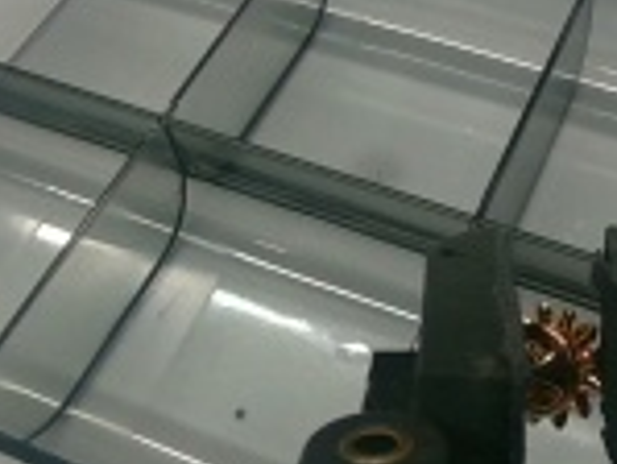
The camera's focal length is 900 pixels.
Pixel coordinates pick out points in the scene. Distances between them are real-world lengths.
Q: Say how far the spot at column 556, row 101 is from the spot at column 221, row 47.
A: About 0.064 m.
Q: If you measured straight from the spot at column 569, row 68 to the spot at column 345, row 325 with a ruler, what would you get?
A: approx 0.066 m
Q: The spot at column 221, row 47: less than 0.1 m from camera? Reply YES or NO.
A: NO
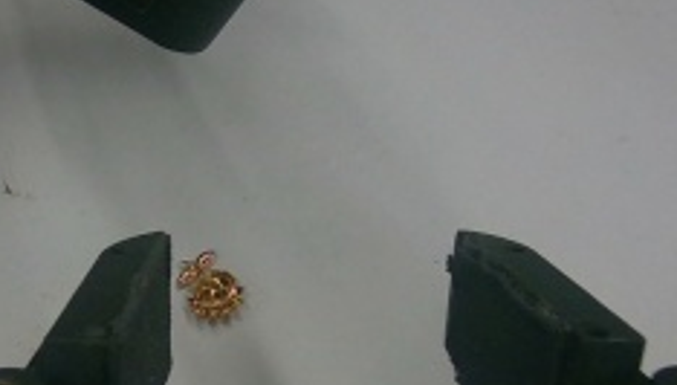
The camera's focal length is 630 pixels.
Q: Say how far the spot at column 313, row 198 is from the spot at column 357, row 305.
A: About 0.037 m.
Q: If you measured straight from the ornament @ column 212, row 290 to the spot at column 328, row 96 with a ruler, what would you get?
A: approx 0.084 m
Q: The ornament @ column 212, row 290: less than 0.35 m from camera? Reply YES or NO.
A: YES
